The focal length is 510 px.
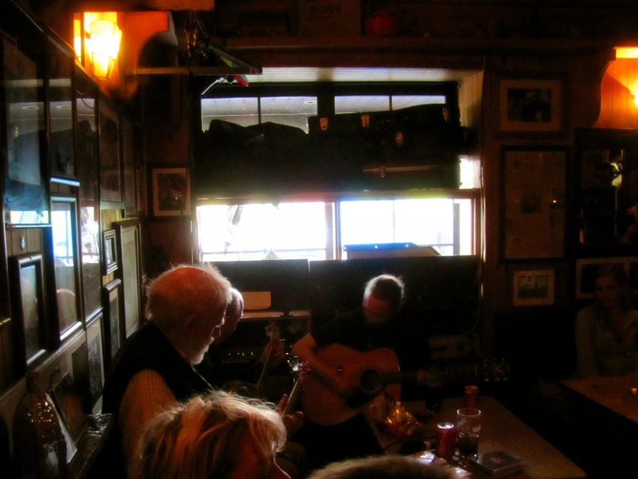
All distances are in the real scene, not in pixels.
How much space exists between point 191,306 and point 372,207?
2.01 m

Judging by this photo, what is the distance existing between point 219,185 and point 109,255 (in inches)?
51.0

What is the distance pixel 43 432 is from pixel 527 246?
319cm

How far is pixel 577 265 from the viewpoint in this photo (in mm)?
3551

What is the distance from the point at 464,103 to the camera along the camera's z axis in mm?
3699

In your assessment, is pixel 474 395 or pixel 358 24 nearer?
pixel 474 395

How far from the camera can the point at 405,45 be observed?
126 inches

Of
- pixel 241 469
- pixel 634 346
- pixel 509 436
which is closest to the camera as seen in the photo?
pixel 241 469

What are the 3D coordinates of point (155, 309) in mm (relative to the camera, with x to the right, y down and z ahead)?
(-562, 240, 1752)

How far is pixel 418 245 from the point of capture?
11.5 ft

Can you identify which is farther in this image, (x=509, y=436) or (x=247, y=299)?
(x=247, y=299)

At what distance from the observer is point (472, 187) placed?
3554 millimetres

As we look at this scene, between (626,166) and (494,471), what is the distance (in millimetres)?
2714

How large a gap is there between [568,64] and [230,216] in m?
2.55

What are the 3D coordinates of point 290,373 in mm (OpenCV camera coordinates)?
(-174, 810, 3074)

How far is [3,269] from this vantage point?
1.10m

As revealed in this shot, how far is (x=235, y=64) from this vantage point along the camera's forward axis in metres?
2.53

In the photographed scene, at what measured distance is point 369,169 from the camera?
3.41 meters

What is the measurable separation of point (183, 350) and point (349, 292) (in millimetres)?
1601

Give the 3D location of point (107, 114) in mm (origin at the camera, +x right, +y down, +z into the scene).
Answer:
(-897, -529, 2170)

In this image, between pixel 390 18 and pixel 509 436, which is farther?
pixel 390 18

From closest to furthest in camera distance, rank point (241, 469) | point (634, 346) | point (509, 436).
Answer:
point (241, 469) → point (509, 436) → point (634, 346)

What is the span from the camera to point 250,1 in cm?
329
